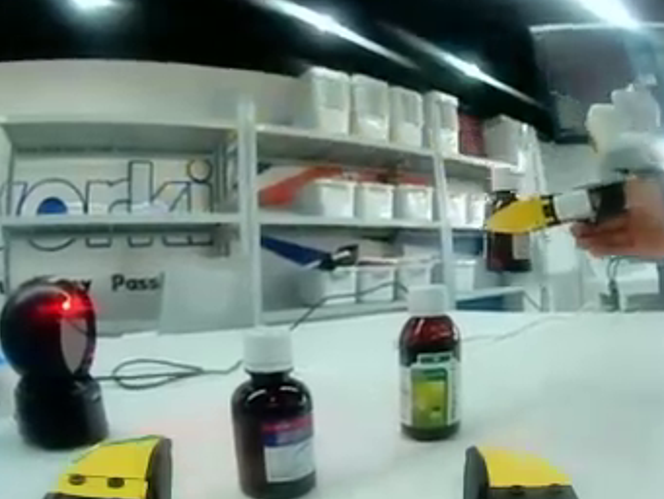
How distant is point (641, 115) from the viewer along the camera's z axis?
0.262 m

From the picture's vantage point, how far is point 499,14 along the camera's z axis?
2214mm

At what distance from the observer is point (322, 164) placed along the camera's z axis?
1848 millimetres

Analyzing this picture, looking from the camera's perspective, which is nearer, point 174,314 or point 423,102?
point 174,314

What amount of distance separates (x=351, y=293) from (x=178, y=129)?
0.914 m

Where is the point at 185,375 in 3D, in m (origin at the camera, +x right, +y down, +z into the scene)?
(-0.204, 0.175, 0.534)

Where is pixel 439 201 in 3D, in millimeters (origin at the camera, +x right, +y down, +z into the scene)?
(506, -228, 1900)

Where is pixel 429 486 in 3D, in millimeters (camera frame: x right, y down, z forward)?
(60, 137, 209)

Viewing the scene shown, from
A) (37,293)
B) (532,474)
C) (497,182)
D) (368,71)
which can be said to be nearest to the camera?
(532,474)

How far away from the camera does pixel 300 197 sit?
5.649ft

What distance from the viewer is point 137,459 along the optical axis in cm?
8.8

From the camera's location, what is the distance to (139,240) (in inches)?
58.07

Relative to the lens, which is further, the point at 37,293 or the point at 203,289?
the point at 203,289

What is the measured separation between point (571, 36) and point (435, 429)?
112.7cm

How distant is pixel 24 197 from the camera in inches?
50.70

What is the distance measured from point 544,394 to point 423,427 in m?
0.160

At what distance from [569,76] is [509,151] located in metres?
1.361

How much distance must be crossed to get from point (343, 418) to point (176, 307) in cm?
101.5

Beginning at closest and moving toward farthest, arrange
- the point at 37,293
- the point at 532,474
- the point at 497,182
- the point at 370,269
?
the point at 532,474
the point at 37,293
the point at 497,182
the point at 370,269

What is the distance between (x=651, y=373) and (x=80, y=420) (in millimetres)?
554

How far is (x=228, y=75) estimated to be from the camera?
1813 millimetres

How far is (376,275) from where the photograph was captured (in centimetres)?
168.8

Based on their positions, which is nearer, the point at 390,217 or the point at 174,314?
the point at 174,314
